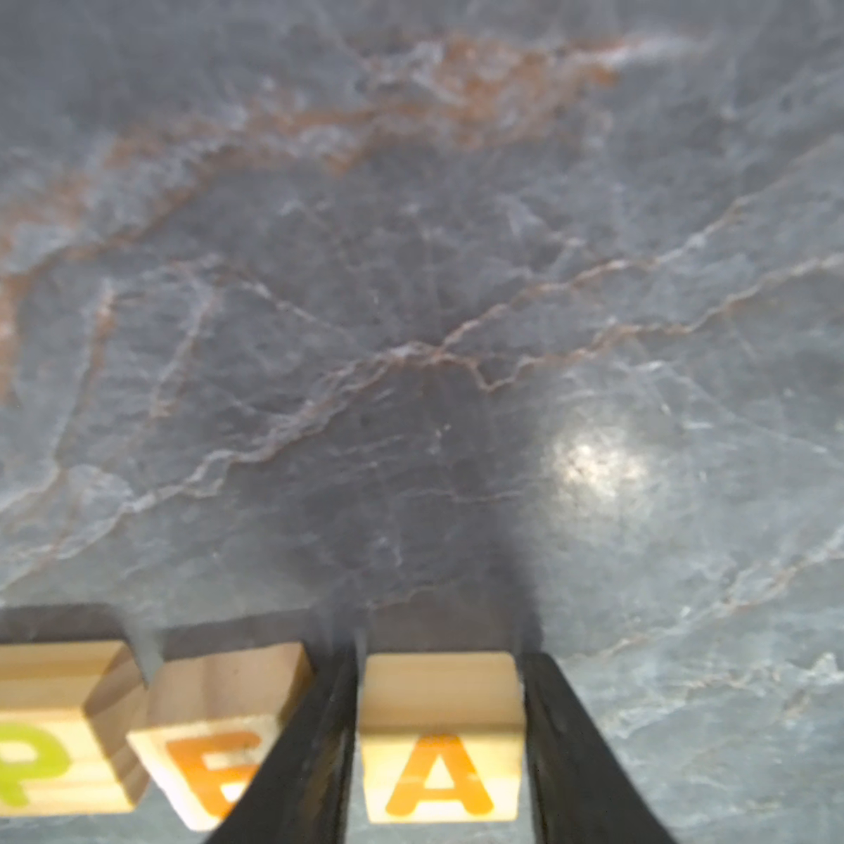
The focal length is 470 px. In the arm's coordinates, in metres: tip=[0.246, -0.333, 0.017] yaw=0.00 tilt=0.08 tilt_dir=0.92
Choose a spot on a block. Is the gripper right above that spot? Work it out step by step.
Block: at (25, 722)
Going straight down, the gripper lands at: (426, 684)
Error right in the image ~ -0.070 m
Error up in the image ~ 0.006 m, after correcting for the viewing angle (in raw pixels, the point is below the landing spot)
Image right, in the arm's axes = (cos(yaw), sin(yaw)) = (cos(0.00), sin(0.00)) = (1.000, 0.000)
Image up, in the arm's axes = (-sin(yaw), cos(yaw)) = (0.000, 1.000)
Move = error right * image right + error up * image up = -0.070 * (1.000, 0.000) + 0.006 * (0.000, 1.000) = (-0.070, 0.006) m
New position = tip + move = (0.246, -0.333) + (-0.070, 0.006) = (0.176, -0.327) m
Length of the move = sqrt((-0.070)**2 + 0.006**2) = 0.070 m
Lined up (within 0.02 m)? 0.070 >= 0.02, so no
